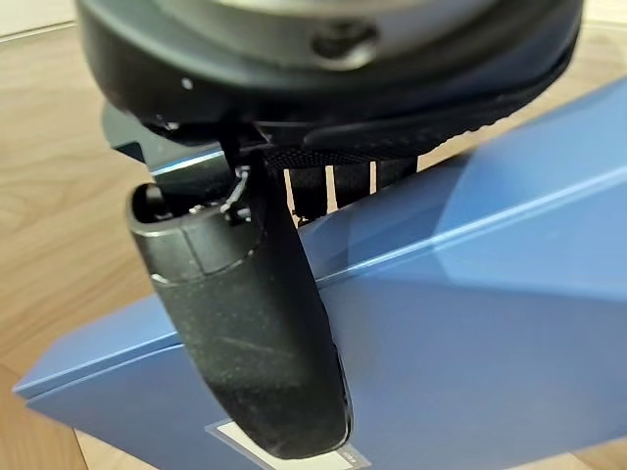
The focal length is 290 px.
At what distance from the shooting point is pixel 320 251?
0.096m

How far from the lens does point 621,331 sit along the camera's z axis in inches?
3.94

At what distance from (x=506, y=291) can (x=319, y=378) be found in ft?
0.200

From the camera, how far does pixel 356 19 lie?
0.041m

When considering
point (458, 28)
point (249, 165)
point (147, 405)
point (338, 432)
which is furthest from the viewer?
point (147, 405)

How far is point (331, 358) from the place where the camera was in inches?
3.08

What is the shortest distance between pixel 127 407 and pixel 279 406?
9.3 centimetres

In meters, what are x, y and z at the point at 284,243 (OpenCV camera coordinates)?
(-0.006, 0.000, 0.065)

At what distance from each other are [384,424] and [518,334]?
0.248 ft

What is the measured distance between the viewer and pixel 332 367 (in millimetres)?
78

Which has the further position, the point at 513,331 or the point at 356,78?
the point at 513,331

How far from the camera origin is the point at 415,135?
0.207ft

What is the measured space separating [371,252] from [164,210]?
55 mm

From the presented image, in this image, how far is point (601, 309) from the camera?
0.307ft

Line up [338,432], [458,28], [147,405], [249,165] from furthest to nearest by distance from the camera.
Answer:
[147,405]
[338,432]
[249,165]
[458,28]

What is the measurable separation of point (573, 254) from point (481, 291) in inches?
0.97

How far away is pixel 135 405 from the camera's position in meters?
0.126

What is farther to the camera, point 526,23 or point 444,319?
point 444,319

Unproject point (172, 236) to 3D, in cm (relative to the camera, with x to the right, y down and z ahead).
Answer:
(-2.5, -0.2, 5.4)

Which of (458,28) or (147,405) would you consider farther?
(147,405)

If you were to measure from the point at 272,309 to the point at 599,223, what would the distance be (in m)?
0.084

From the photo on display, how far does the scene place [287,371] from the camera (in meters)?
0.070

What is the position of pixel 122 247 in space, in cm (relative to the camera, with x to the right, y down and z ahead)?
(-20.0, 0.2, 31.5)
